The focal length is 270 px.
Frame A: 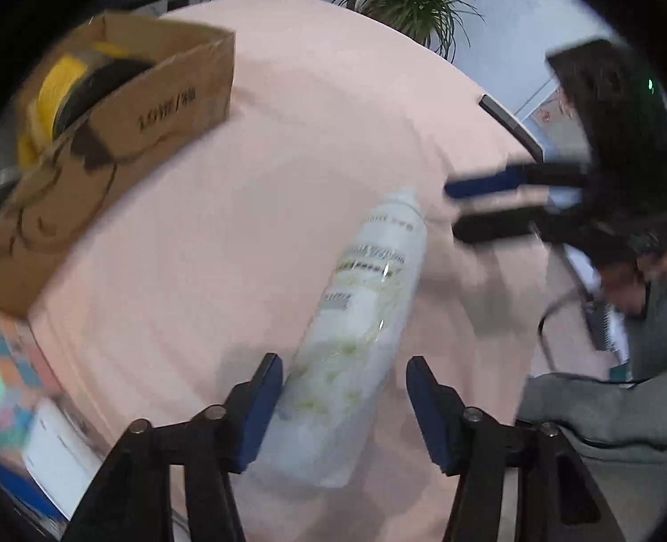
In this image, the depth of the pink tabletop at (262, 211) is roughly 16.7 cm.
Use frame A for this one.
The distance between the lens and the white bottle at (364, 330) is 12.4 cm.
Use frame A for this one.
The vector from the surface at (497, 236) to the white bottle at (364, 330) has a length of 8.8 cm.
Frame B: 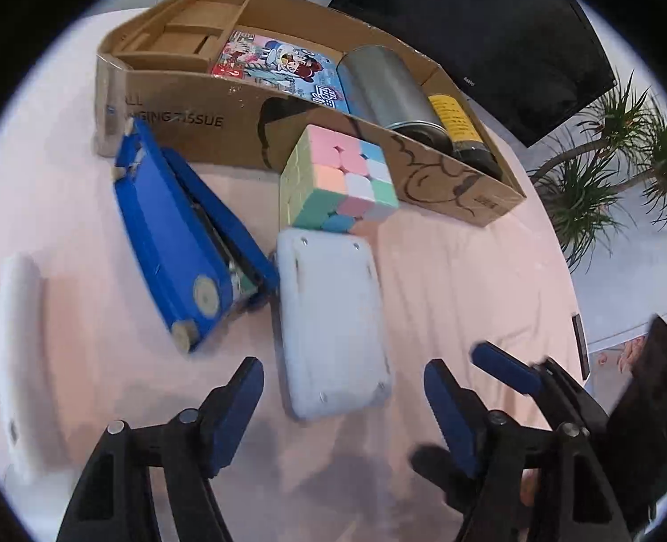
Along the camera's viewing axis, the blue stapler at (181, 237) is 11.0 cm out.
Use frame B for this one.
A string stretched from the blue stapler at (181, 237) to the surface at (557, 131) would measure 161.8 cm.
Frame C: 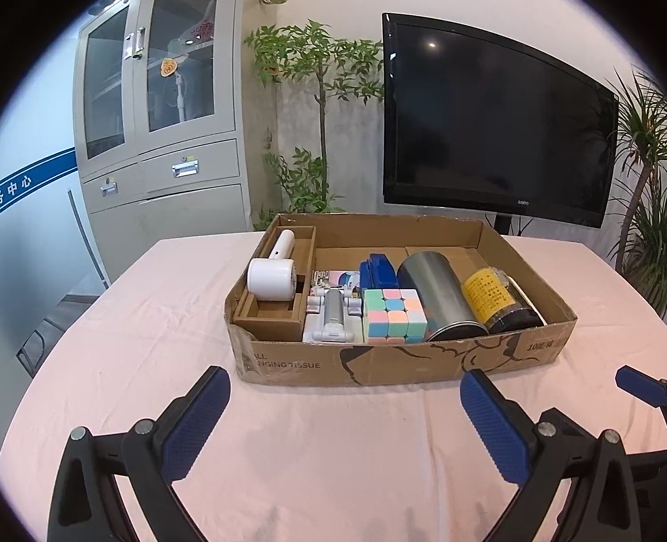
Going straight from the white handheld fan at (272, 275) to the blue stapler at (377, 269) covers 14.6 cm.
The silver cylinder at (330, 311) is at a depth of 32.3 cm.
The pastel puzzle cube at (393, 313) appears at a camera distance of 28.7 cm.
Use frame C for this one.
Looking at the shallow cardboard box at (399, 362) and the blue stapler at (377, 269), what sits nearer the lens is the shallow cardboard box.
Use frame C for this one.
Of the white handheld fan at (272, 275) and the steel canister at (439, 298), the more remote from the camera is the white handheld fan.
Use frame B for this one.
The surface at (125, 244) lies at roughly 13.1 cm from the camera.
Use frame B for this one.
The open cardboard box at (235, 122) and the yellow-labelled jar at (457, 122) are 21.3 cm apart.
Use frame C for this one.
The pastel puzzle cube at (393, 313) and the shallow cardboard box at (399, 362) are 5.2 cm apart.
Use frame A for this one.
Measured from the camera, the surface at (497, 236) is 12.9 cm away.
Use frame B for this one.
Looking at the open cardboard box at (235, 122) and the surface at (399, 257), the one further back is the surface at (399, 257).
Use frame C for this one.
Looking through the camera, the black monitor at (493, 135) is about 74.0 cm away.
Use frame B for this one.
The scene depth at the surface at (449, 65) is 67.5 cm.
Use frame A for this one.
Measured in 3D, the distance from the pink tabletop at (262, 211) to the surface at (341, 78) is 20.2 cm.
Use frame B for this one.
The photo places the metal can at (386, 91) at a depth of 20.1 cm.
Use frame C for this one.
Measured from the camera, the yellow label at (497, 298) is 29.2 cm away.
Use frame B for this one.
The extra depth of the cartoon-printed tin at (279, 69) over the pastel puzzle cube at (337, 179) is 4.6 cm.
